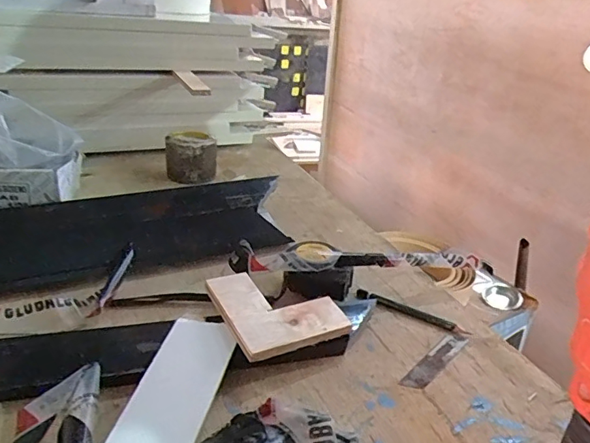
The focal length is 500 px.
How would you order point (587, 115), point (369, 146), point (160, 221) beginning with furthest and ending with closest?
point (369, 146), point (587, 115), point (160, 221)

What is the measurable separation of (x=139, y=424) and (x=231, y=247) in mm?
238

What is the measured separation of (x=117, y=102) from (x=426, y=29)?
2.997 ft

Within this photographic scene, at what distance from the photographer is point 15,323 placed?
0.397 meters

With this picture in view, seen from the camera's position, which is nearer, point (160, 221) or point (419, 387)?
point (419, 387)

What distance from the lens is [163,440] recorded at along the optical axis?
12.12 inches

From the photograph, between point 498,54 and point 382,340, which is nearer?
point 382,340

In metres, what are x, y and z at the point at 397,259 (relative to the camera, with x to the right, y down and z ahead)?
(0.098, 0.036, 0.474)

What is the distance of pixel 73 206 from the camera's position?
50.7 cm

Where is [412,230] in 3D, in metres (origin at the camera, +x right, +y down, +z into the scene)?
(0.346, 0.026, 1.458)

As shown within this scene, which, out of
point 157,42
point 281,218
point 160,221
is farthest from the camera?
point 157,42

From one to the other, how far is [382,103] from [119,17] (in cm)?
94.5

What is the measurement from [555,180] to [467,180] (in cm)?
24.5

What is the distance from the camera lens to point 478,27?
1190 millimetres

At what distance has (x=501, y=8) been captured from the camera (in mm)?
1131

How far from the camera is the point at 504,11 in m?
1.129

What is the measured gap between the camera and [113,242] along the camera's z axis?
48.1cm

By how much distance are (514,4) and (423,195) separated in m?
0.546

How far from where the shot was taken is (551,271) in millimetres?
1105

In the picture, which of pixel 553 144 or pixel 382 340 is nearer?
pixel 382 340

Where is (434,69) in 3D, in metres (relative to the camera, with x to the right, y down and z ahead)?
(0.375, -0.408, 1.338)

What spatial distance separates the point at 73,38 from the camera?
0.710m

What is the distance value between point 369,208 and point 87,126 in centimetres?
99.6
